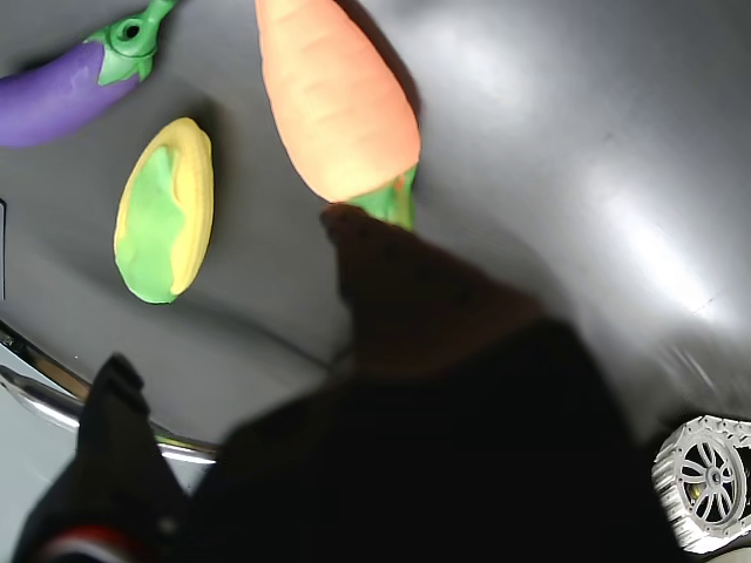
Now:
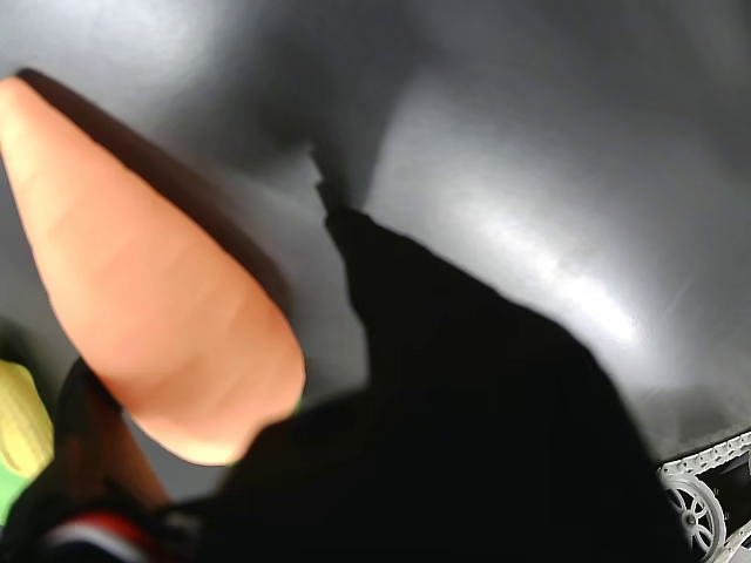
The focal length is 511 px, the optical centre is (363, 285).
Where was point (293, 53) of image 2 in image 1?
out of view
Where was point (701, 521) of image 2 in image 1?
[725, 485]
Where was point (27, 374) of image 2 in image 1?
[208, 142]
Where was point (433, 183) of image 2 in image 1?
[527, 47]
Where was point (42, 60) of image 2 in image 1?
out of view
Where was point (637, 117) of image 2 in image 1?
[671, 37]
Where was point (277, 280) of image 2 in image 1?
[419, 92]
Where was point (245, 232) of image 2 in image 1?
[404, 54]
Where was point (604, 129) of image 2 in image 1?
[646, 39]
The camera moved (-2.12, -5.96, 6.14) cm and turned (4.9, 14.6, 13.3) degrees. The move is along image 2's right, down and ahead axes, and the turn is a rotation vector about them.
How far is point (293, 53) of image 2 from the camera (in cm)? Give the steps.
Same point in image 1: out of view, so can't triangulate
Depth ≈ 10.2 cm
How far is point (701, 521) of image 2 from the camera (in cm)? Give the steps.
Same point in image 1: (725, 485)
Lens distortion: too large to triangulate
Depth ≈ 27.7 cm
